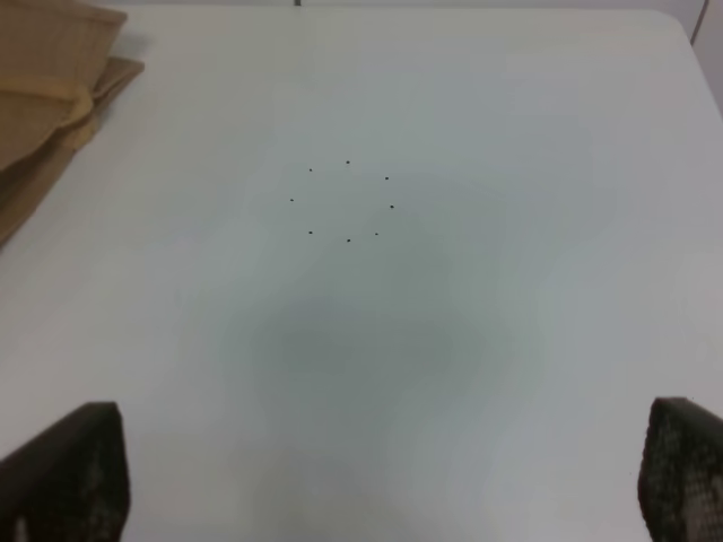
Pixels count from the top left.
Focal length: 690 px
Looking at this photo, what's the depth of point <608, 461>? approximately 39 cm
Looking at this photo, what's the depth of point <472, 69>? approximately 63 cm
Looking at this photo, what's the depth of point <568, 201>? approximately 52 cm
